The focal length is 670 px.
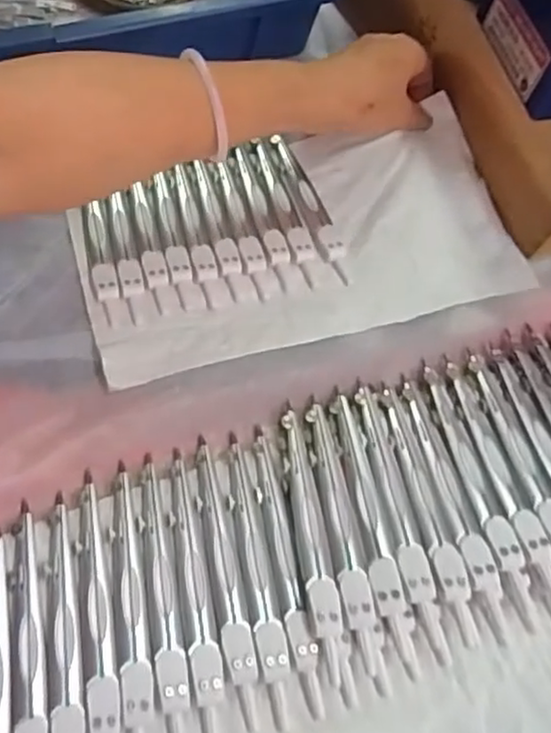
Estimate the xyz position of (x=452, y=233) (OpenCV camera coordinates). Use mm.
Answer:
(116, -92, 455)

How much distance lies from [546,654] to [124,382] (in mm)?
245

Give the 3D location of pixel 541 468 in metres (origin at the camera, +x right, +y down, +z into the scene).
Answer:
(0.140, 0.050, 0.398)

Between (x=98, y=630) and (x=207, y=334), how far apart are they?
161 millimetres

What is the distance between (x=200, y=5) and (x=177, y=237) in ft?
0.52

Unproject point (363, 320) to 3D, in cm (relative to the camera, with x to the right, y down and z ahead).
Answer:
(5.1, -3.1, 41.5)

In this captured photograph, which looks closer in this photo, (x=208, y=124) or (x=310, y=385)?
(x=208, y=124)

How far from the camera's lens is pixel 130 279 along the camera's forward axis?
1.301 feet

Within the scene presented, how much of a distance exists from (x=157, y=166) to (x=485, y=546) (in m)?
0.26

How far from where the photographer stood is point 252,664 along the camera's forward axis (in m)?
0.34

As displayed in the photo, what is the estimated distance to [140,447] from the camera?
36.5cm

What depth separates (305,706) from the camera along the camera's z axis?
34.3 centimetres

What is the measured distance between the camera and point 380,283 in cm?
43.1

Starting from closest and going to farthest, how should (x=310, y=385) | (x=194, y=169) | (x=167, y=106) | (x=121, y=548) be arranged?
(x=167, y=106) → (x=121, y=548) → (x=310, y=385) → (x=194, y=169)

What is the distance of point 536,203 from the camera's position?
42.5 centimetres

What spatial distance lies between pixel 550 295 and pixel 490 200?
7.5 cm

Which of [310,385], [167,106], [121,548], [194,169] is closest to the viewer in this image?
[167,106]

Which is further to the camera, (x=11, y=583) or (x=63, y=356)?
(x=63, y=356)

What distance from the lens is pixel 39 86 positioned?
28.2cm

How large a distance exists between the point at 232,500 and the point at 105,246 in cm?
17.1

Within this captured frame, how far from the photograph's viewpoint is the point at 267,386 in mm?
383

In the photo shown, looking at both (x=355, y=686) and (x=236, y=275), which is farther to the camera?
(x=236, y=275)

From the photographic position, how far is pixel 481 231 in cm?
45.7
